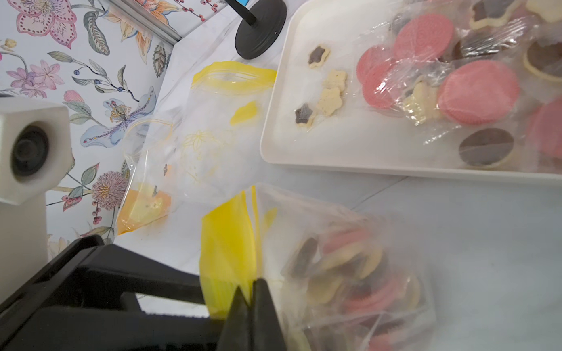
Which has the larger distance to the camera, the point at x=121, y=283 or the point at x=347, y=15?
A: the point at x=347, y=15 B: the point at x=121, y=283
A
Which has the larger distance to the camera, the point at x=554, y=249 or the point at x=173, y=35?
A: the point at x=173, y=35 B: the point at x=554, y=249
A
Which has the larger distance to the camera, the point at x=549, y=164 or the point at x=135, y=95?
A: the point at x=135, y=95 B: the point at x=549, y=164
A
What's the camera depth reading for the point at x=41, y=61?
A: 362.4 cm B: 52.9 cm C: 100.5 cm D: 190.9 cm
B
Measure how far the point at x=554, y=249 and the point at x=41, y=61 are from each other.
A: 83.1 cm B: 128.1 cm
A
